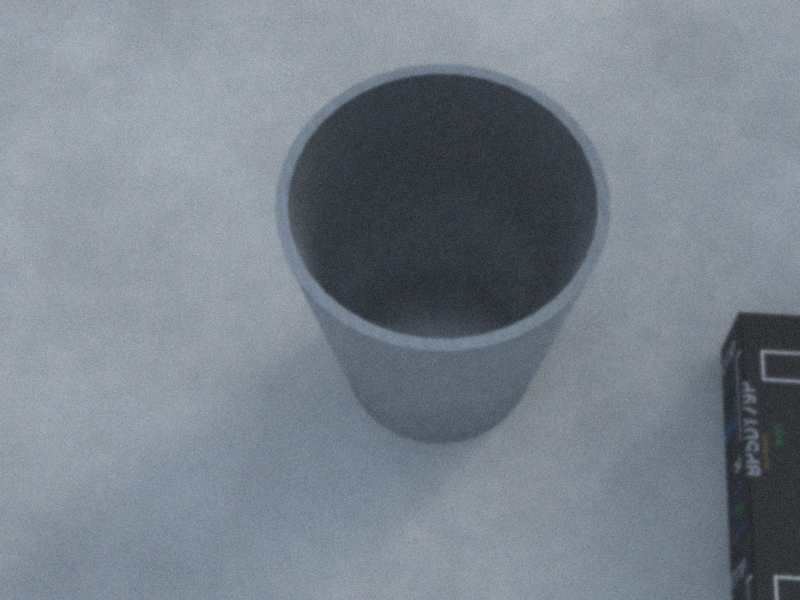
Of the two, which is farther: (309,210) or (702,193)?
(702,193)

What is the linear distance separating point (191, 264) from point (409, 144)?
0.094 meters

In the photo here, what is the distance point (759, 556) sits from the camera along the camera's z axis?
0.333 metres

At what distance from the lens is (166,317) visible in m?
0.397

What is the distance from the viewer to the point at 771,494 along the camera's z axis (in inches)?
13.41

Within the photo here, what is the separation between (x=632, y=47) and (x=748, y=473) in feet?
0.537

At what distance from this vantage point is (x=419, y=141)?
1.137 feet

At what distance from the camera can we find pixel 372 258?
0.377m

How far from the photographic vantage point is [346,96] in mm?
324

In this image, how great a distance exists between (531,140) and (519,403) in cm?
8.6

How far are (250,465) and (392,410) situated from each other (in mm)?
50

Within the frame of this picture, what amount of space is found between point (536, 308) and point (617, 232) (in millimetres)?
55

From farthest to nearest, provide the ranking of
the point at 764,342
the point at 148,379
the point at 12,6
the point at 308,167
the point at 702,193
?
the point at 12,6 > the point at 702,193 > the point at 148,379 > the point at 764,342 > the point at 308,167

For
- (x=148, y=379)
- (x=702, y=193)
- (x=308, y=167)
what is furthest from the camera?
(x=702, y=193)

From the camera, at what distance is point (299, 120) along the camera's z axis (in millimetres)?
429

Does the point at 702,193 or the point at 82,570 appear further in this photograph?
the point at 702,193

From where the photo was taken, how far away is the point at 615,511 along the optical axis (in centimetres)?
36.7

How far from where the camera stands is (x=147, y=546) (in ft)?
1.195

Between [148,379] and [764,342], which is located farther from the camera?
[148,379]

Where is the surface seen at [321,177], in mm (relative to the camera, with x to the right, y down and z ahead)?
(-20, -31, 332)

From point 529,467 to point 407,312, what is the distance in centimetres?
5.9

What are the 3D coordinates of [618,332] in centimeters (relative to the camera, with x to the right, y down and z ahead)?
(6.6, 1.0, 39.2)

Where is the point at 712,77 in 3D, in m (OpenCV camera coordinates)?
(0.104, -0.074, 0.434)
